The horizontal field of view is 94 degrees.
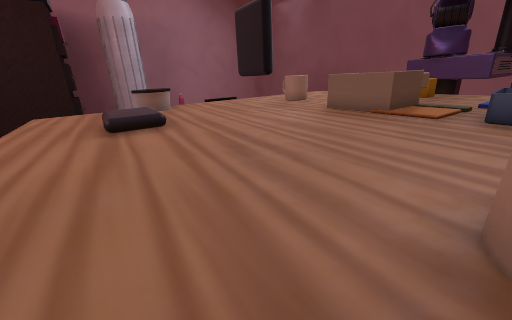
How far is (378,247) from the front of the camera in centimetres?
13.4

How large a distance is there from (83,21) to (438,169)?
411.7 cm

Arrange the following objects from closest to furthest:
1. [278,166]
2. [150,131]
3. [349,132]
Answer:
[278,166], [349,132], [150,131]

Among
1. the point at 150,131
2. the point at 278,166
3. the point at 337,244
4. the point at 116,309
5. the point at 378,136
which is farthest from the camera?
the point at 150,131

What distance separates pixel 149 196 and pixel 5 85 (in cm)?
334.4

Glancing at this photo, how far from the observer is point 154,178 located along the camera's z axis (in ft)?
0.81

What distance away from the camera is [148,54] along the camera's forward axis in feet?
11.64

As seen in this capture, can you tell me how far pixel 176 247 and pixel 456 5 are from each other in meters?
1.18

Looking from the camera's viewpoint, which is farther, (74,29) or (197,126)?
(74,29)

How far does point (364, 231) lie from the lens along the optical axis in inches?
5.83

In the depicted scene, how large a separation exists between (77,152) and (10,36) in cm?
313.0

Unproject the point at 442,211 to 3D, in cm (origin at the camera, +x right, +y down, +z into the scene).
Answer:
(12.8, 3.5, 16.4)

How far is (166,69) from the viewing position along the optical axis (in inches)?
146.85

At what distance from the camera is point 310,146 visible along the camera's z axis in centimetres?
32.7

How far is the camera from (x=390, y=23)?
245.9cm

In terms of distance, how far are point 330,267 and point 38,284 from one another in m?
0.15

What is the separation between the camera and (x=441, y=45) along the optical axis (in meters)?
0.88

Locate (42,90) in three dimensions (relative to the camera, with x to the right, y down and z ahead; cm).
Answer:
(-227.3, -74.0, 254.6)

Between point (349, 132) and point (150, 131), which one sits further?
point (150, 131)

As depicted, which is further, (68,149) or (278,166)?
(68,149)

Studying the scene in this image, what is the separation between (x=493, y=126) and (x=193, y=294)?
1.661 feet

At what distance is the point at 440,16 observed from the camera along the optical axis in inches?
34.12

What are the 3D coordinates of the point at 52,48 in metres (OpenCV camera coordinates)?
(-2.132, -1.168, 2.505)
